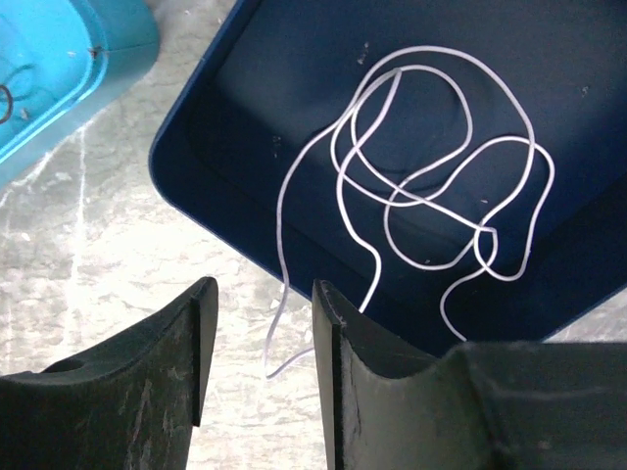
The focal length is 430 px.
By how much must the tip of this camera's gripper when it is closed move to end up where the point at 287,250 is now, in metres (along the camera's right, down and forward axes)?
(0.004, -0.011, 0.057)

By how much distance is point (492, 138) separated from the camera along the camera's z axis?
8.25 inches

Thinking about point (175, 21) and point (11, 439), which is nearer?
point (11, 439)

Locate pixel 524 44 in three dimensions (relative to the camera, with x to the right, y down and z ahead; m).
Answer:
(0.091, -0.083, 0.190)

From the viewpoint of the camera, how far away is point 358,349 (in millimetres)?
82

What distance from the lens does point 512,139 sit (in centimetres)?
20.9

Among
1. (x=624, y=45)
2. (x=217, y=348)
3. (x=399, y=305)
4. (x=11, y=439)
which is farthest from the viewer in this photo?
(x=217, y=348)

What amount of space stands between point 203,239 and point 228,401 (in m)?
0.14

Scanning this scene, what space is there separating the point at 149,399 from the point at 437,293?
0.672 ft

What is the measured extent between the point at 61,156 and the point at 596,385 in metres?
0.26

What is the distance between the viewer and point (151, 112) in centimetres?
21.2

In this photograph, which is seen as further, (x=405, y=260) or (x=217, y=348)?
(x=217, y=348)

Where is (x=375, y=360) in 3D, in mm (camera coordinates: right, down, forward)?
(11, 22, 74)

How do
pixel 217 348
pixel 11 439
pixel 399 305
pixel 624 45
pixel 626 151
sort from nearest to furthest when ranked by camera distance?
1. pixel 11 439
2. pixel 624 45
3. pixel 626 151
4. pixel 399 305
5. pixel 217 348

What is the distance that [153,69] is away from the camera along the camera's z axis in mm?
202

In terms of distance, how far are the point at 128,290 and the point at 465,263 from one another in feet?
0.67

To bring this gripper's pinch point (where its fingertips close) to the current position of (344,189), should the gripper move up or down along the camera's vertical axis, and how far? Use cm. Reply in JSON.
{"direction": "up", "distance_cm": 4.2}

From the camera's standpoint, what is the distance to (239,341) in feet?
0.92

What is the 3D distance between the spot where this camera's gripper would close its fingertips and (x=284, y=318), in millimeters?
126

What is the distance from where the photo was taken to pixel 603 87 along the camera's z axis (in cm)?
19.7

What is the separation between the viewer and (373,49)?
193 millimetres

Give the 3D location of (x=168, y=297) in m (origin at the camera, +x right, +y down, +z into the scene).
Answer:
(-0.093, 0.040, 0.267)

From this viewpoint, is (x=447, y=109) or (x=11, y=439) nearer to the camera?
(x=11, y=439)

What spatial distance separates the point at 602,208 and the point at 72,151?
0.899 ft

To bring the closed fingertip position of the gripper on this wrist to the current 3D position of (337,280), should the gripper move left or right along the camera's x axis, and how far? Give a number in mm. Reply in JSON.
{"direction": "right", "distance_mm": 29}

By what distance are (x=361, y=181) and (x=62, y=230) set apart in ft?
0.59

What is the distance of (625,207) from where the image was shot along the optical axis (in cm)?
20.3
